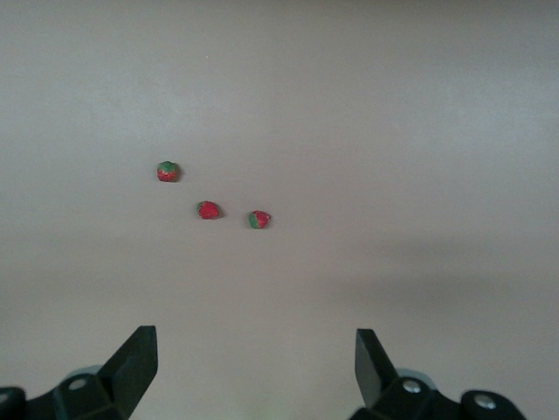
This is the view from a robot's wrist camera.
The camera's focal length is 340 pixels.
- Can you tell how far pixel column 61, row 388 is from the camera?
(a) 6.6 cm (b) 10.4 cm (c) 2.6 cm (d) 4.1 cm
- b
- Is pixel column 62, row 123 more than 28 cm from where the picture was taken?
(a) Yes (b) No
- a
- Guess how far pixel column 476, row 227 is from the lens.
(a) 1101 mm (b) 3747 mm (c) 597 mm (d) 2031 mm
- c
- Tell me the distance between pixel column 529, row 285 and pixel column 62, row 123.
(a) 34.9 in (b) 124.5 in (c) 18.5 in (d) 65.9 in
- a
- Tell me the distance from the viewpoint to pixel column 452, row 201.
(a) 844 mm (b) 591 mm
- b
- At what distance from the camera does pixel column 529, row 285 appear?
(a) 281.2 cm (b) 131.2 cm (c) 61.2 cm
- c
